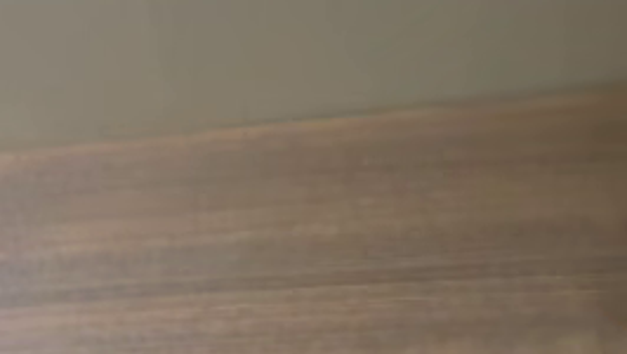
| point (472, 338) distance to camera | 372 mm |
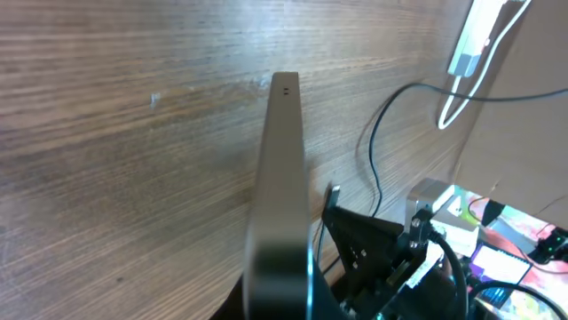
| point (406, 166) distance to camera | 470 mm |
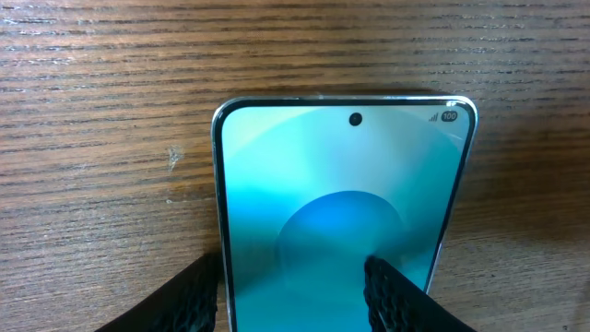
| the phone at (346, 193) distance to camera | 82 mm |
